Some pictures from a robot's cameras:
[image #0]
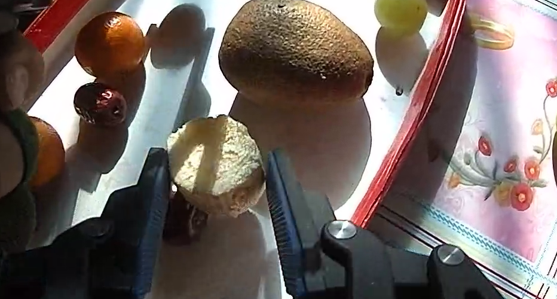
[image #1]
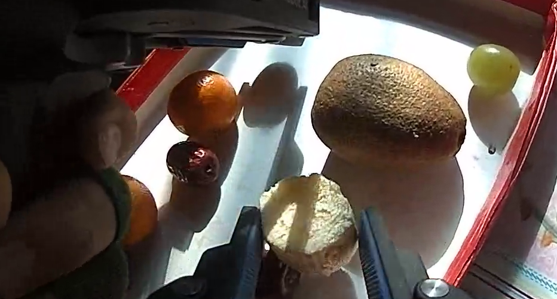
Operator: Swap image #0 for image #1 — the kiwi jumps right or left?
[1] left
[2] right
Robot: [2]
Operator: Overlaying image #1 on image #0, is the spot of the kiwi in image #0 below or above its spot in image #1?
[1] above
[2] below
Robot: [1]
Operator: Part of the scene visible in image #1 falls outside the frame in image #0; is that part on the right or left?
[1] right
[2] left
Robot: [2]
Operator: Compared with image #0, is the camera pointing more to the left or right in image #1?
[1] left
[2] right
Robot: [1]
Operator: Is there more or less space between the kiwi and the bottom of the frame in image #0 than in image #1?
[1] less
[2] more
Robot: [2]
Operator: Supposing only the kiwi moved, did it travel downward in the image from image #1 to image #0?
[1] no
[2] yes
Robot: [1]
